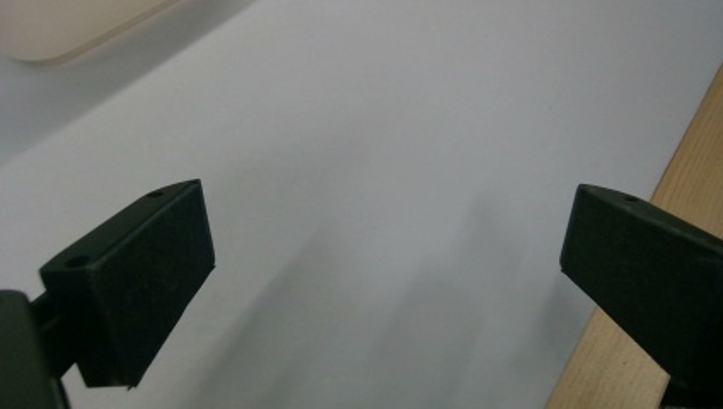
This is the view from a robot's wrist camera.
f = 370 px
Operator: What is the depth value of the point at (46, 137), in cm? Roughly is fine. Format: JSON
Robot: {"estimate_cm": 16}
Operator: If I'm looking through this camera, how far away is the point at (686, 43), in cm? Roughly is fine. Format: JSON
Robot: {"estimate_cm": 18}
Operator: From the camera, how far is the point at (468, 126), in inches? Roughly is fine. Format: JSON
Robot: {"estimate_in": 6}
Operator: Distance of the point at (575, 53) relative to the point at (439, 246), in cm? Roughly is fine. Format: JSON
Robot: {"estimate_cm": 13}
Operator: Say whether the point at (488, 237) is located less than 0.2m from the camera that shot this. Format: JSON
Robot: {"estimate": true}
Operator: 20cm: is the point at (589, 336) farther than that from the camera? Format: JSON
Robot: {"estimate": false}
